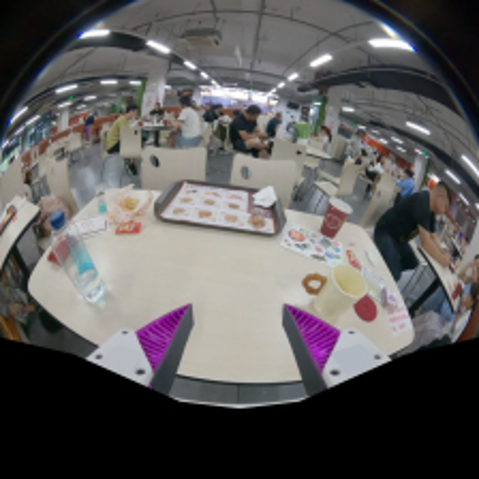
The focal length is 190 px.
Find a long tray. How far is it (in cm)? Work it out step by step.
Position in the image: (219, 208)
Edge pixels: (158, 197), (283, 215)
Apparent size = √((283 - 158)² + (215 - 197)²) = 126 px
Real size ≈ 41.9 cm
Depth = focal length · real size / apparent size = 190 · 41.9 / 126 = 63.2 cm
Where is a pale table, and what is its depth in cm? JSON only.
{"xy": [214, 279], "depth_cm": 40.6}
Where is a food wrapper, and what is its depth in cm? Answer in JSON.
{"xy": [129, 208], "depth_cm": 49.3}
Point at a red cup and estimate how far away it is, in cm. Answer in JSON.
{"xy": [334, 219], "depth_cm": 56.2}
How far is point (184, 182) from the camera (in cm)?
73.0
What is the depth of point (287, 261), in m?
0.485
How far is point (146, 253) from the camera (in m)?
0.426
